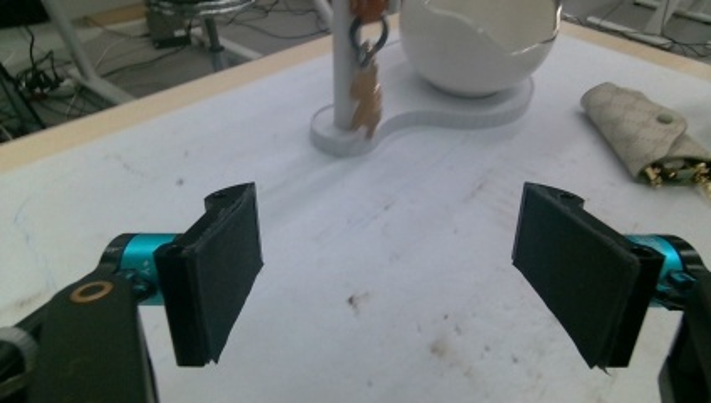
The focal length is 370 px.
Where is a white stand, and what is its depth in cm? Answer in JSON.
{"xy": [418, 104], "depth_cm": 32.1}
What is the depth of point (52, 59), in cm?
153.5
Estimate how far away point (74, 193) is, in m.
0.248
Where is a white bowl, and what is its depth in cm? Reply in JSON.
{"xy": [477, 42], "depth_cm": 27.4}
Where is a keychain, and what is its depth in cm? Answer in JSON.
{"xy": [366, 109], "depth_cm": 26.4}
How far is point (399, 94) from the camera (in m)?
0.332
